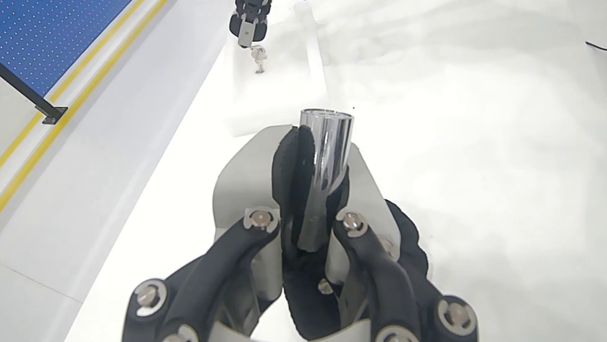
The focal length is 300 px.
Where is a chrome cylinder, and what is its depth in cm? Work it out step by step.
Pixel: (325, 132)
Endpoints: (311, 252), (328, 110)
Size in the image = √((328 - 311)² + (252 - 110)²) = 143 px
True size ≈ 5.3 cm
Depth = focal length · true size / size in the image = 300 · 5.3 / 143 = 11.1 cm
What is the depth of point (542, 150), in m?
0.324
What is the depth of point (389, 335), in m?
0.061
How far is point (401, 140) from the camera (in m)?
0.380
